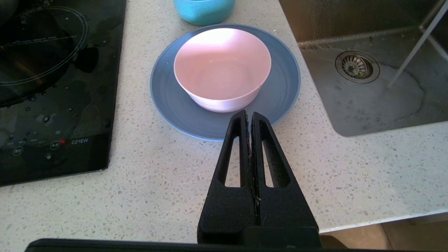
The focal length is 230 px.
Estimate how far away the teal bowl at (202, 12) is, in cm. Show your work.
Physical size ≈ 8.8 cm
Edge pixels: (177, 12), (231, 12)
Size in the image = 231 − 177 = 54 px
Distance = focal length × physical size ÷ size in the image = 230 × 8.8 ÷ 54 = 37.5 cm
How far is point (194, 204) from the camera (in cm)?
24.0
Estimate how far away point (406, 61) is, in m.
0.61
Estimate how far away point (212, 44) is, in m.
0.30
